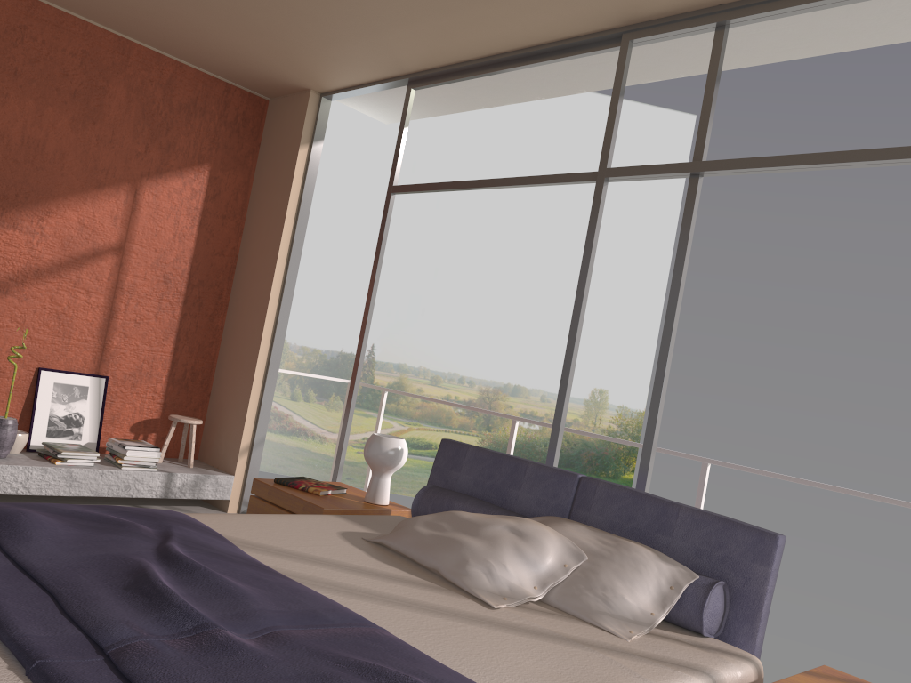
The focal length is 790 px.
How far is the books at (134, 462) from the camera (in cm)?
536.9
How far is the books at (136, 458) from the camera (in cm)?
536.7
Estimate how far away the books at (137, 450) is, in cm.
536.9
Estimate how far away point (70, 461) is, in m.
5.082
